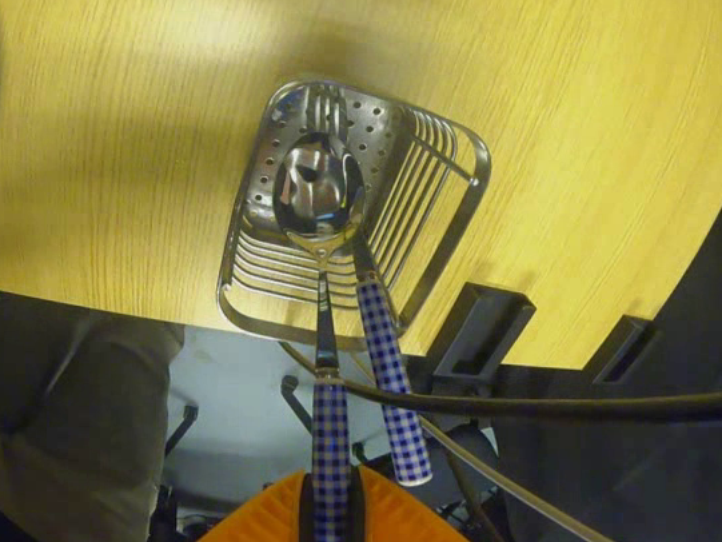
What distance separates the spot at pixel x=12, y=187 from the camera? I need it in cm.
It's roughly 20.4 cm from the lens.
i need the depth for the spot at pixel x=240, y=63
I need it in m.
I'd say 0.197 m.
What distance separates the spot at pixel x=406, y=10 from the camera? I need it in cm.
Roughly 19.1 cm.
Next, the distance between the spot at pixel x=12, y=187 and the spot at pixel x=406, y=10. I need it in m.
I get 0.257 m.
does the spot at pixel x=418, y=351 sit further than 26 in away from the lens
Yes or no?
No.
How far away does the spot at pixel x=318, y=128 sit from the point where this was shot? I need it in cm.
21.4 cm, roughly.
